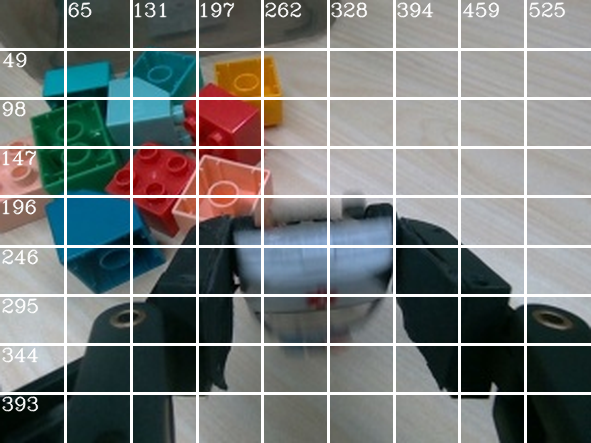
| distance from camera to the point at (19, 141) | 7 inches. |
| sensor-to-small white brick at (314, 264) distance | 4 inches. |
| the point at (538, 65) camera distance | 10 inches. |
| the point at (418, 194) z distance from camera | 8 inches. |
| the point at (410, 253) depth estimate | 4 inches. |
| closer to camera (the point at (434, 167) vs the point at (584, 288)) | The point at (584, 288). |
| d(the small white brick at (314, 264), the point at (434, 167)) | 5 inches. |
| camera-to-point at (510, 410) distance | 3 inches. |
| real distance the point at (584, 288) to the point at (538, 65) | 6 inches. |
